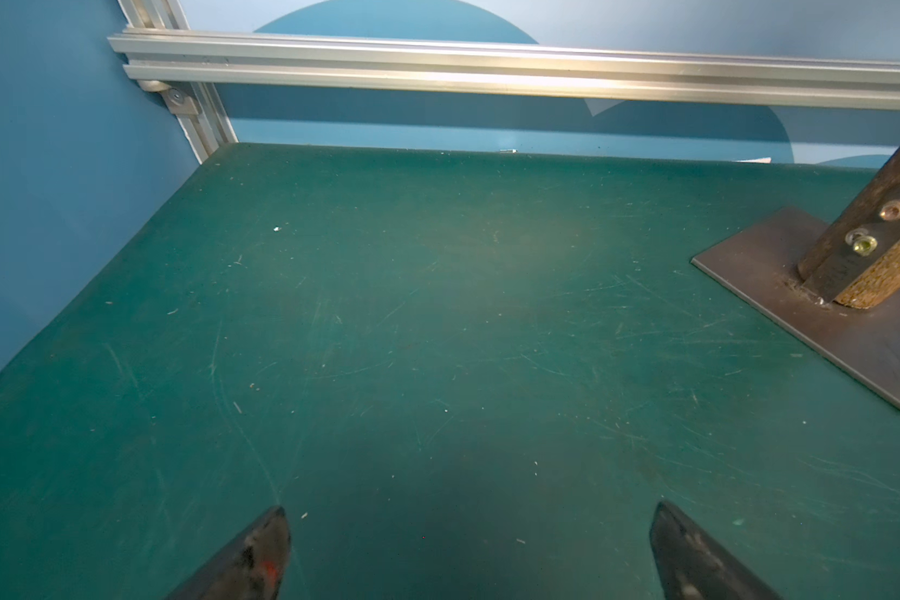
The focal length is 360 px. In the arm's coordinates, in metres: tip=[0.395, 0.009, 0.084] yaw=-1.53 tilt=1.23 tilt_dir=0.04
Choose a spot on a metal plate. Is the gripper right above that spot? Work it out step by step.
Metal plate: pixel (894, 344)
Spot straight below the gripper: (467, 554)
Offset right in the image ≈ 0.255 m
Offset up in the image ≈ 0.100 m
Image right, in the arm's axes = (cos(yaw), sin(yaw)) = (cos(-1.53), sin(-1.53)) = (0.041, -0.999)
Image up, in the arm's axes = (-sin(yaw), cos(yaw)) = (0.999, 0.041)
Move = offset right × image right + offset up × image up = 0.255 × (0.041, -0.999) + 0.100 × (0.999, 0.041) = (0.110, -0.251) m
New position = tip + move = (0.395, 0.009) + (0.110, -0.251) = (0.505, -0.242) m
Distance to move = √(0.110² + (-0.251)²) = 0.274 m
Lined up (within 0.02 m)? 0.274 ≥ 0.02, so no
